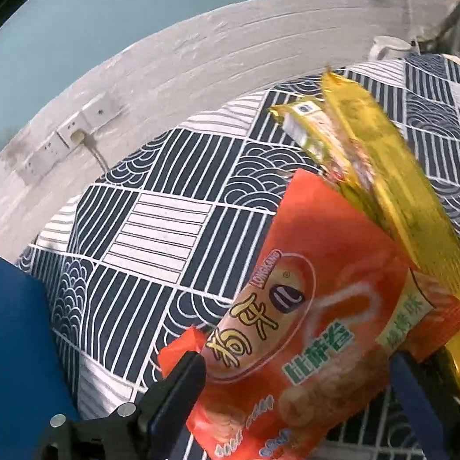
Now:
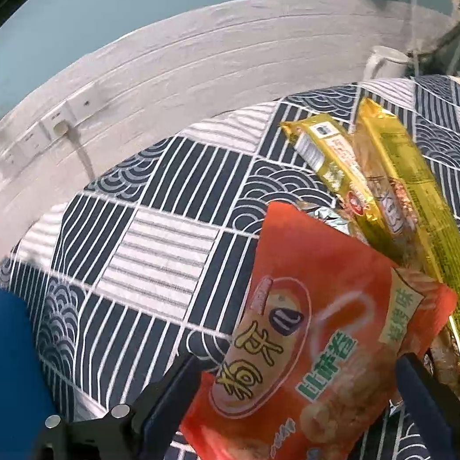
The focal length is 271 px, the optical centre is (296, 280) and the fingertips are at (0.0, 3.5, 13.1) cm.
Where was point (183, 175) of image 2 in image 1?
[181, 161]
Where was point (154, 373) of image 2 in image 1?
[147, 330]
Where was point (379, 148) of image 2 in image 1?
[338, 113]
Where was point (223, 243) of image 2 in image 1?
[215, 215]
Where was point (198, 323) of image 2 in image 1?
[188, 286]
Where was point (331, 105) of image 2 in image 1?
[318, 88]
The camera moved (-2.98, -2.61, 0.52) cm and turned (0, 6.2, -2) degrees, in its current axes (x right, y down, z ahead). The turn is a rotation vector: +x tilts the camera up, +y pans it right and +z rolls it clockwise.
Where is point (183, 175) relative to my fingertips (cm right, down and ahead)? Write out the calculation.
Same point in image 1: (181, 161)
Lens distortion: too large to triangulate
Depth by eye ≈ 19.0 cm
Right of the camera ≈ -9.0 cm
Down from the camera ≈ -8.3 cm
Offset = (right, down, depth) - fingertips = (-9.0, -8.3, 19.0) - (0.0, 3.5, 13.1) = (-9.0, -11.8, 5.9) cm
Between the fingers? no
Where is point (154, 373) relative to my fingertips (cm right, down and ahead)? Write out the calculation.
Same point in image 1: (147, 330)
Lens distortion: large, but it mostly cancels out here
With the camera's turn undone = (147, 330) rotated by (0, -6.2, 2) degrees = (104, 327)
Shift in x = 104 - 154 = -50 px
Pixels from centre = 104 - 296 = -192 px
Depth = (focal length * move right - pixels from centre * move ahead) / shift = (271 * (-2.98) - (-192) * 0.52) / (-50) = (-807.58 - (-99.84)) / (-50) = -707.74 / (-50) = 14.2 cm
Right of the camera ≈ -8.7 cm
Down from the camera ≈ 5.7 cm
Offset = (right, down, depth) - fingertips = (-8.7, 5.7, 14.2) - (0.0, 3.5, 13.1) = (-8.7, 2.2, 1.1) cm
Between the fingers? no
